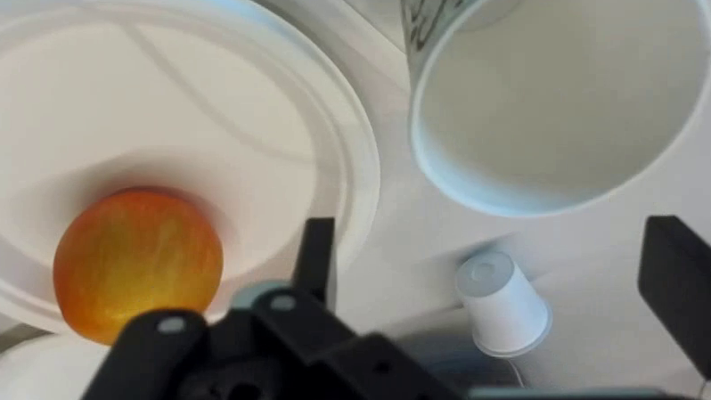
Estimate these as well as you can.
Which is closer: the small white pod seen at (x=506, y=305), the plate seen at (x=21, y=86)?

The plate, it seems.

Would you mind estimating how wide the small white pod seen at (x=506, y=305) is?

Roughly 4cm.

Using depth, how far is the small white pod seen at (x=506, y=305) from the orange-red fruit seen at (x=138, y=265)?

The distance is about 20cm.

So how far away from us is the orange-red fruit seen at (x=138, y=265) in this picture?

Around 29cm.

